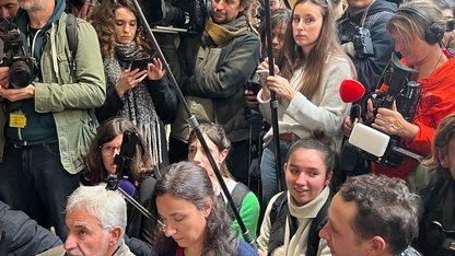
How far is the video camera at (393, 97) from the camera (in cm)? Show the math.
Edge pixels: (393, 52), (393, 166)
Physical size ≈ 36.6 cm
Apparent size = 166 − 52 = 114 px
Focal length ≈ 550 px
Distance = focal length × physical size / apparent size = 550 × 36.6 / 114 = 176.6 cm
